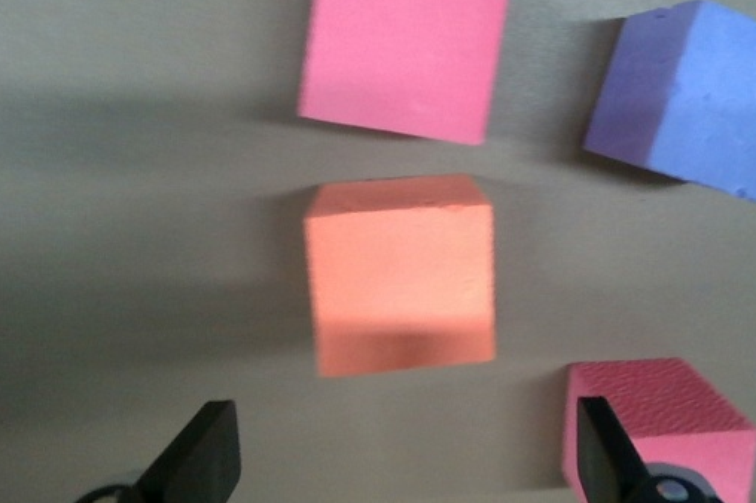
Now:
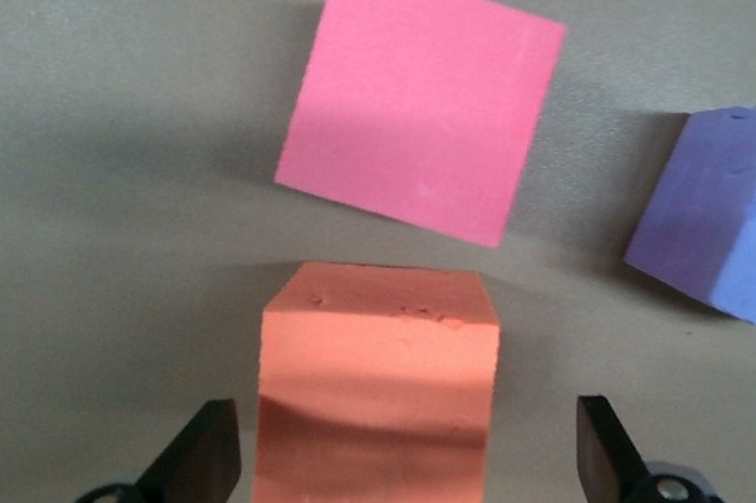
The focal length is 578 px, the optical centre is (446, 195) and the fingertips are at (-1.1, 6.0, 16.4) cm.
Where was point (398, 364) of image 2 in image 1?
[416, 243]
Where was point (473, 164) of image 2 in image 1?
[454, 82]
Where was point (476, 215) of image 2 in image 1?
[461, 123]
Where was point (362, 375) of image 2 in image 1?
[390, 255]
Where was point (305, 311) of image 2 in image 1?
[339, 214]
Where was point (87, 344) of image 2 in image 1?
[150, 275]
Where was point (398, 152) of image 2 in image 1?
[393, 80]
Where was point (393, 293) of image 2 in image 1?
[403, 195]
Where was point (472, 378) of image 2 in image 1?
[474, 247]
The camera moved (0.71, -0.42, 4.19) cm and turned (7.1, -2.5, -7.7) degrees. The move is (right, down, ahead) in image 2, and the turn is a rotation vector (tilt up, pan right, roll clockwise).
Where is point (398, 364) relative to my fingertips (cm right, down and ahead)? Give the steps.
Match in image 1: (416, 243)
Lens distortion: small
Without the rotation = (416, 243) rotated by (-7.1, 2.5, 7.7) degrees = (430, 313)
Shift in y = 313 - 364 = -51 px
Pixels from centre = 313 - 195 = 118 px
Depth = (focal length * move down - pixels from centre * move ahead) / shift = (578 * (-0.42) - 118 * 4.19) / (-51) = (-242.76 - 494.42) / (-51) = -737.18 / (-51) = 14.5 cm
Right of the camera = (x - centre x) * depth / focal length = (398 - 446) * 14.5 / 578 = -1.2 cm
Down from the camera = (y - centre y) * depth / focal length = (364 - 195) * 14.5 / 578 = 4.2 cm
From the fingertips = (right, down, depth) - fingertips = (-1.2, 4.2, 14.5) - (-1.1, 6.0, 16.4) = (-0.1, -1.8, -1.9) cm
Would the fingertips close on that exact spot? no
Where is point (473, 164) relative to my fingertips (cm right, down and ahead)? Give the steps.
Match in image 1: (454, 82)
Lens distortion: small
Without the rotation = (454, 82) rotated by (-7.1, 2.5, 7.7) degrees = (489, 158)
Shift in x = 489 - 473 = 16 px
Pixels from centre = 489 - 446 = 43 px
Depth = (focal length * move right - pixels from centre * move ahead) / shift = (578 * 0.71 - 43 * 4.19) / 16 = (410.38 - 180.17) / 16 = 230.21 / 16 = 14.4 cm
Right of the camera = (x - centre x) * depth / focal length = (473 - 446) * 14.4 / 578 = 0.7 cm
Down from the camera = (y - centre y) * depth / focal length = (164 - 195) * 14.4 / 578 = -0.8 cm
From the fingertips = (right, down, depth) - fingertips = (0.7, -0.8, 14.4) - (-1.1, 6.0, 16.4) = (1.8, -6.8, -2.0) cm
Would the fingertips close on that exact spot? no
